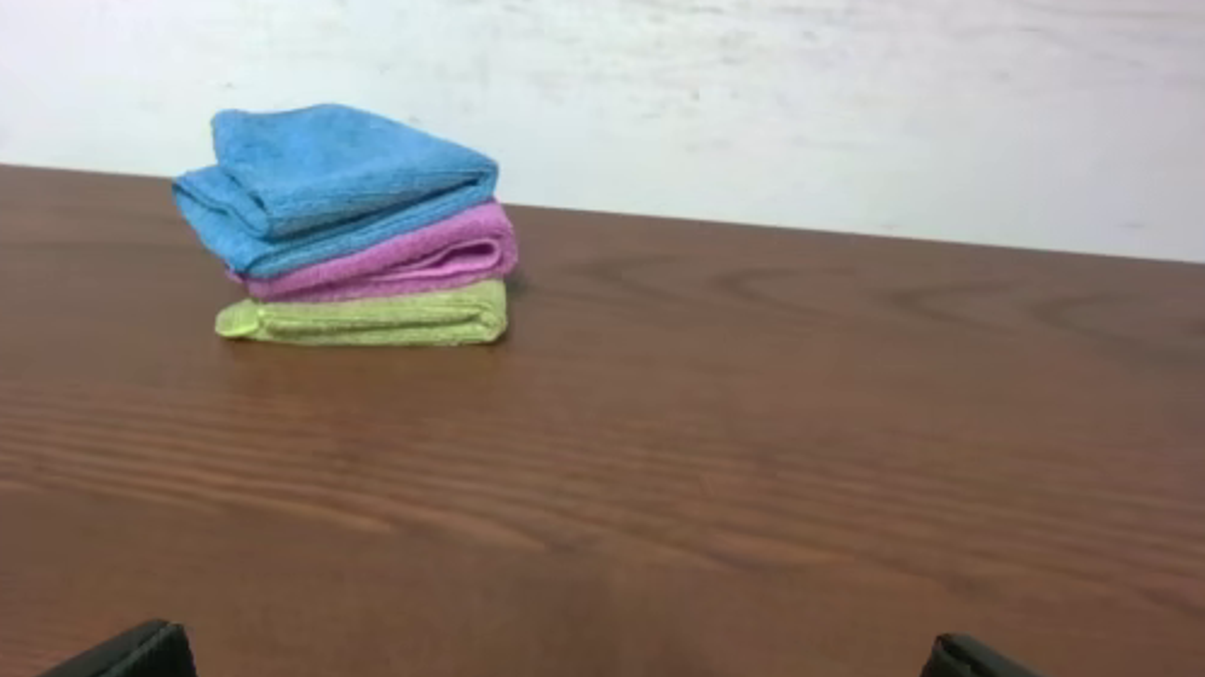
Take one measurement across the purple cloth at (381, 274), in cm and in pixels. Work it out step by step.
Real span ~ 12.6 cm
Endpoints: (295, 302), (514, 232)
Span in pixels = sqrt((514 - 295)**2 + (302 - 232)**2) = 230 px
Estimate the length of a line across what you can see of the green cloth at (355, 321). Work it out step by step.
Real span ~ 15.4 cm
Endpoints: (219, 333), (503, 310)
Span in pixels = sqrt((503 - 219)**2 + (333 - 310)**2) = 285 px
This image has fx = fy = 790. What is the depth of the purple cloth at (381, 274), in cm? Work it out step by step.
Distance from the camera = focal length * real span / span in pixels = 790 * 12.6 / 230 = 43.3 cm
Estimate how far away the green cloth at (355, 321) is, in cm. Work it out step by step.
Distance from the camera = focal length * real span / span in pixels = 790 * 15.4 / 285 = 42.7 cm
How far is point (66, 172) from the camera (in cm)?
63.2
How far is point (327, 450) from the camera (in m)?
0.363
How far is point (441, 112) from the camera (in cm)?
61.5
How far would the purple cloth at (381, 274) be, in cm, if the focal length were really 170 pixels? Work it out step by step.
Distance from the camera = focal length * real span / span in pixels = 170 * 12.6 / 230 = 9.3 cm
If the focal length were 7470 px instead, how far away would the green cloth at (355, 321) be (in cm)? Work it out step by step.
Distance from the camera = focal length * real span / span in pixels = 7470 * 15.4 / 285 = 403.6 cm
